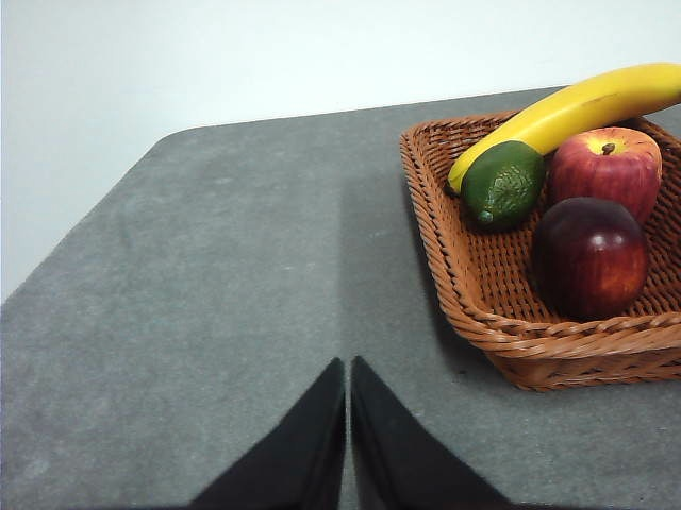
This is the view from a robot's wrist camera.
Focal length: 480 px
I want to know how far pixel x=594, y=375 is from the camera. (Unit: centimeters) 23.8 centimeters.
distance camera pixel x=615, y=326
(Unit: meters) 0.202 meters from the camera.
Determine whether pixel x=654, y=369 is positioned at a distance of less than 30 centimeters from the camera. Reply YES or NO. YES
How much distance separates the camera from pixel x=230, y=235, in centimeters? The depth is 43.2 centimeters.
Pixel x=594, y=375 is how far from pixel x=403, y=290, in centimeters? About 13.3 centimeters, straight-line.
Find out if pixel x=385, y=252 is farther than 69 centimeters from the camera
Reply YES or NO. NO
